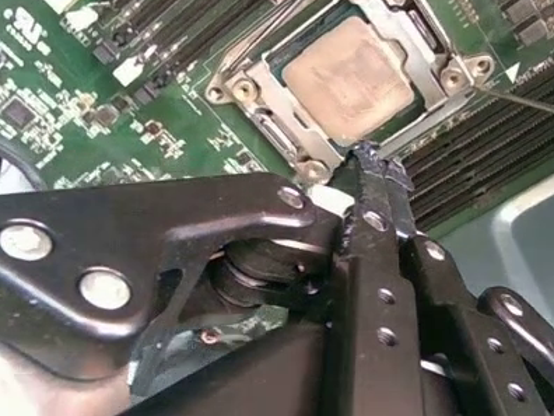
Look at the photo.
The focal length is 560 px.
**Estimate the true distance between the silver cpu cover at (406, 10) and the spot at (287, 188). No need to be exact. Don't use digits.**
five inches

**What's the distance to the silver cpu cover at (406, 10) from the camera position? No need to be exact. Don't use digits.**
eight inches

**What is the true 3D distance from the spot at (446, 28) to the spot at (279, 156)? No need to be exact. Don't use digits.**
three inches

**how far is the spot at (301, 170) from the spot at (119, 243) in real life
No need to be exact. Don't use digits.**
seven inches

